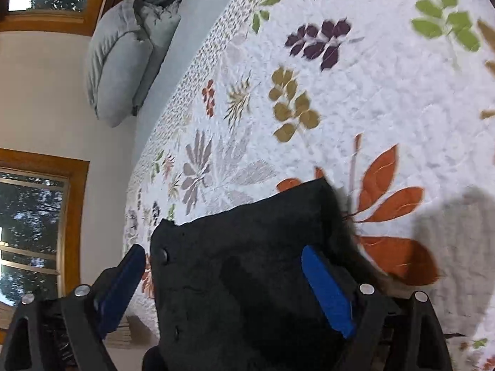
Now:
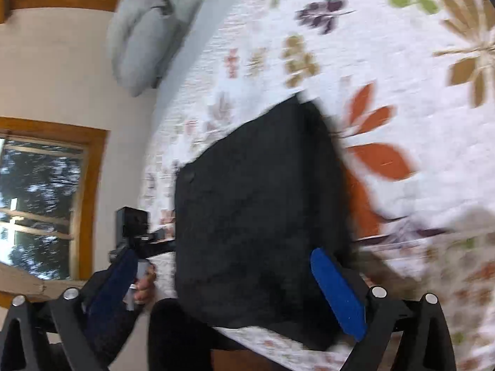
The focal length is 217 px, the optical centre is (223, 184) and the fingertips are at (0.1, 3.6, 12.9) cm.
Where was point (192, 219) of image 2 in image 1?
[173, 294]
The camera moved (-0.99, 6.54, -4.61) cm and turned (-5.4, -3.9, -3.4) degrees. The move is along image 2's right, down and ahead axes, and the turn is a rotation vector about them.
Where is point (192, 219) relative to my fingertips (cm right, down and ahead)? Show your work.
Match in image 1: (173, 294)
Lens distortion: too large to triangulate
Estimated depth ≈ 26.2 cm
Right of the camera ≈ -3.9 cm
Down from the camera ≈ 4.3 cm
From the fingertips = (right, down, depth) - fingertips = (-3.9, 4.3, 26.2) - (0.1, 3.6, 12.9) = (-4.0, 0.7, 13.3) cm
Would the fingertips close on that exact spot? no
